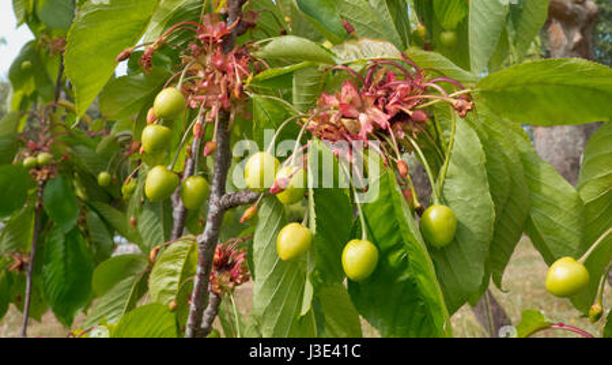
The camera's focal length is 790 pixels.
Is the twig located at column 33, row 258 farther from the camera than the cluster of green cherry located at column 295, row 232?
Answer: yes
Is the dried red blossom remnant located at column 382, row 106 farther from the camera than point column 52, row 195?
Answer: no
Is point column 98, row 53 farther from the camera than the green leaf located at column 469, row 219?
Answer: yes
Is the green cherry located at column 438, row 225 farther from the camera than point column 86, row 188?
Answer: no
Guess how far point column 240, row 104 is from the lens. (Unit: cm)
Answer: 28.8cm
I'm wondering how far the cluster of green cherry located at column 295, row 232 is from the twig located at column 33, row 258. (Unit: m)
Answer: 0.294m
